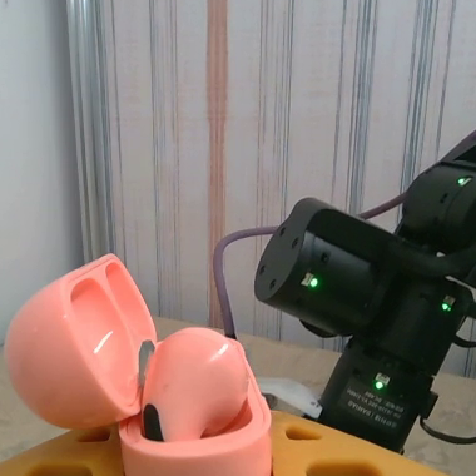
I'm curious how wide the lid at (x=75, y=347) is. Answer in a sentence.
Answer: The width across the lid at (x=75, y=347) works out to 0.022 m.
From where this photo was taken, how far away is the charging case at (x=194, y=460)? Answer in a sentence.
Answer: The charging case at (x=194, y=460) appears at a camera distance of 0.058 m.
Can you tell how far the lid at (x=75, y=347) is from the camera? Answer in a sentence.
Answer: Measured from the camera, the lid at (x=75, y=347) is 0.065 m away.
